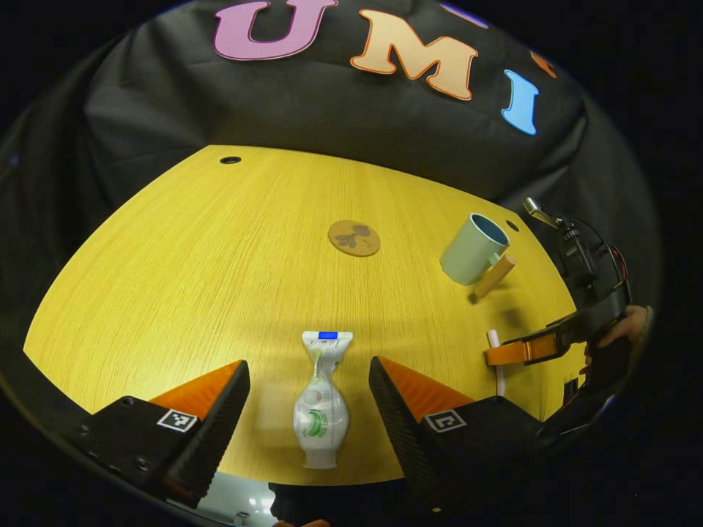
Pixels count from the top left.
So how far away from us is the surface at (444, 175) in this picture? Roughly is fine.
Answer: The camera is 62 cm from the surface at (444, 175).
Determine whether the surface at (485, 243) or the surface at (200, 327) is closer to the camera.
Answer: The surface at (200, 327) is closer.
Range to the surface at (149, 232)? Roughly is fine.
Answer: That's 25 cm.
